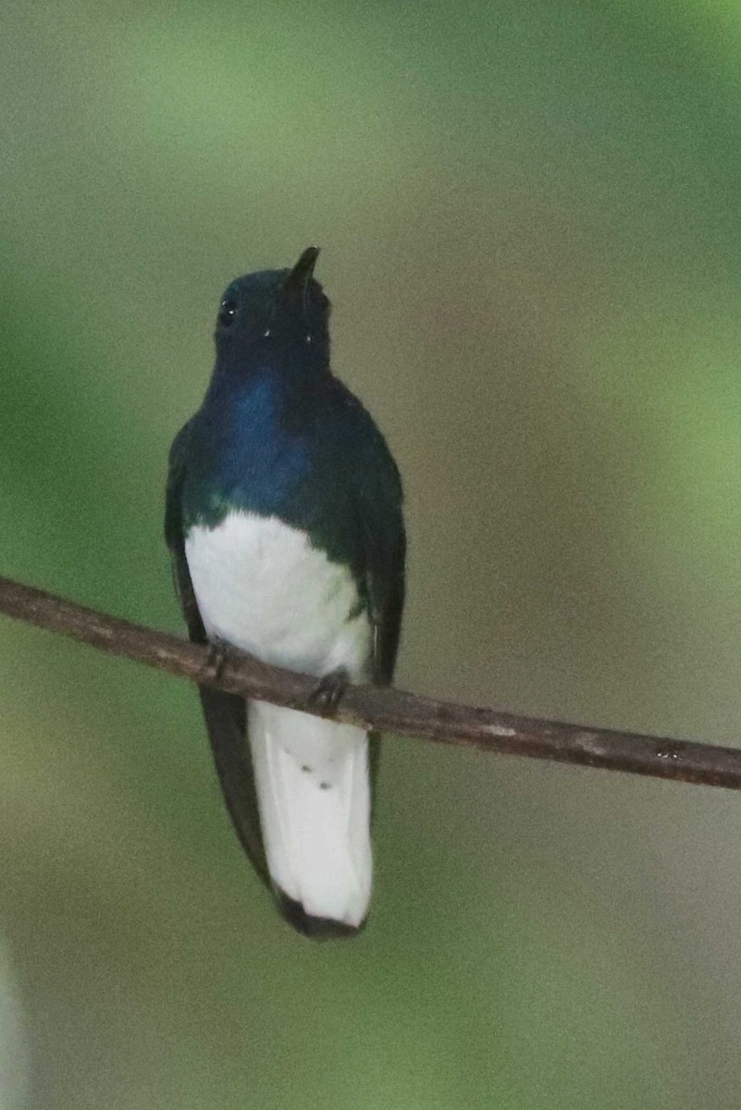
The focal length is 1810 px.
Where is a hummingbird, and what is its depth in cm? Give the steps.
Position in the image: (293, 585)
Endpoints: (271, 274), (315, 934)
Size in the image = √((315 − 271)² + (934 − 274)²) = 661 px
Physical size ≈ 9.3 cm
Depth = focal length × physical size / size in the image = 1810 × 9.3 / 661 = 25.5 cm
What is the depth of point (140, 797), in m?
0.273
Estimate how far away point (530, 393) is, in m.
0.267
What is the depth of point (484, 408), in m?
0.268
